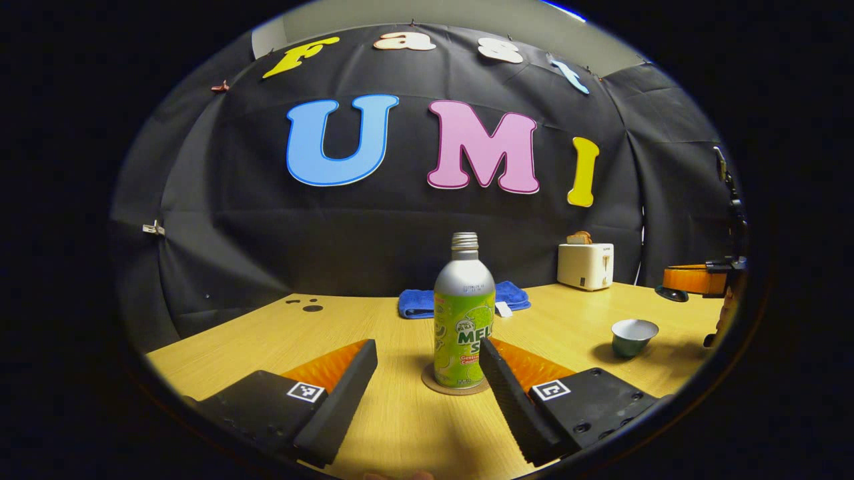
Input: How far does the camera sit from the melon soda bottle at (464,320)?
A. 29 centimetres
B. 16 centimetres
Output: B
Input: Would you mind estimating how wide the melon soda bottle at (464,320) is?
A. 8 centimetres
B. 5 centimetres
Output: B
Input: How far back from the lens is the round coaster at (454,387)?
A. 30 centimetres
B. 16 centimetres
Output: B
